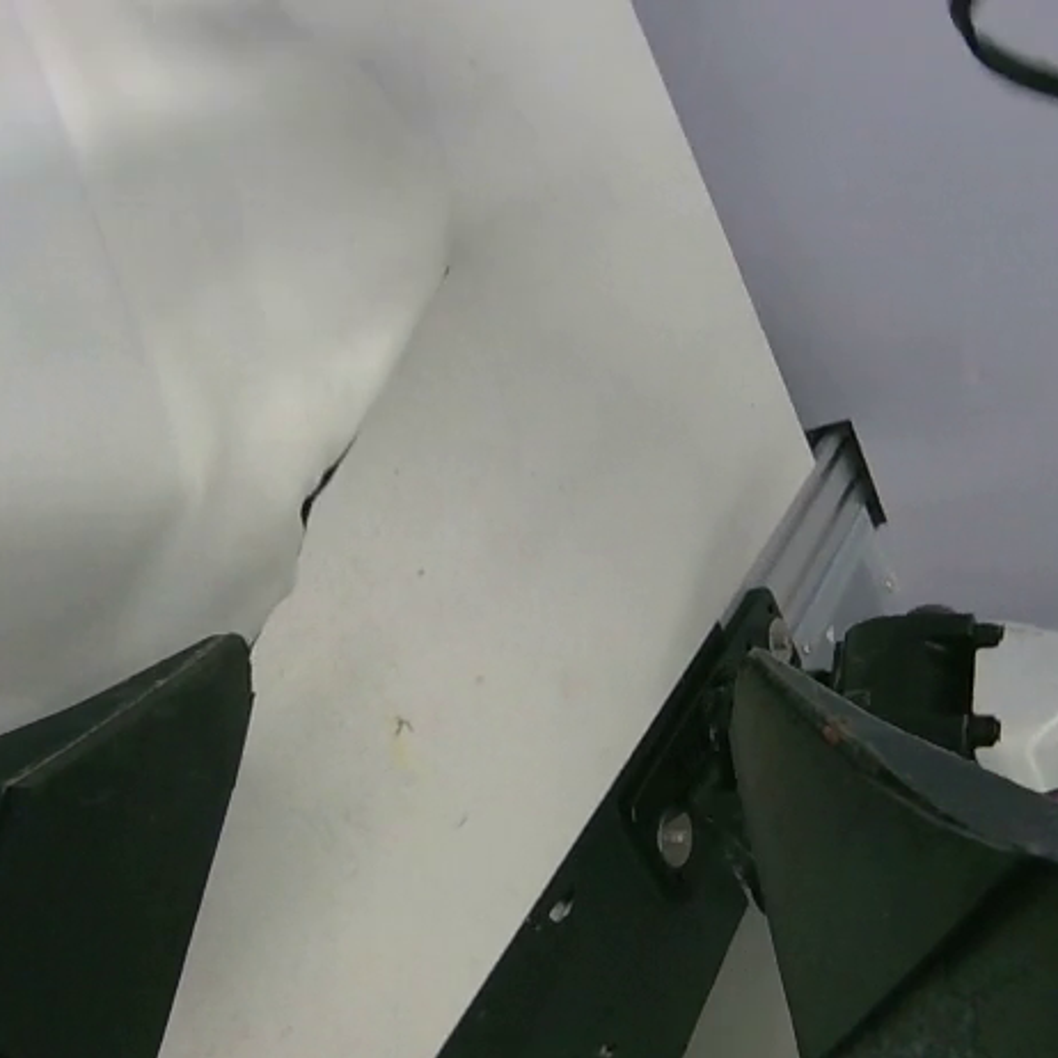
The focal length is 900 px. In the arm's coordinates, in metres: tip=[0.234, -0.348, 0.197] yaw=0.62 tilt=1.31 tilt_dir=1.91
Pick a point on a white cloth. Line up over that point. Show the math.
White cloth: at (117, 246)
Spot straight below the gripper: (86, 734)
Gap right in the picture ≈ -0.042 m, ignoring height (the point only appears right of the landing spot because of the viewpoint)
Gap up in the picture ≈ 0.101 m
Picture right, in the arm's axes = (cos(yaw), sin(yaw)) = (cos(0.62), sin(0.62)) = (0.814, 0.581)
Picture up, in the arm's axes = (-sin(yaw), cos(yaw)) = (-0.581, 0.814)
Move = gap right × picture right + gap up × picture up = -0.042 × (0.814, 0.581) + 0.101 × (-0.581, 0.814) = (-0.093, 0.058) m
Goal = tip + move = (0.234, -0.348) + (-0.093, 0.058) = (0.141, -0.290) m
Distance to move = √((-0.093)² + 0.058²) = 0.110 m
Lined up to begin with (within 0.02 m)? 0.110 ≥ 0.02, so no
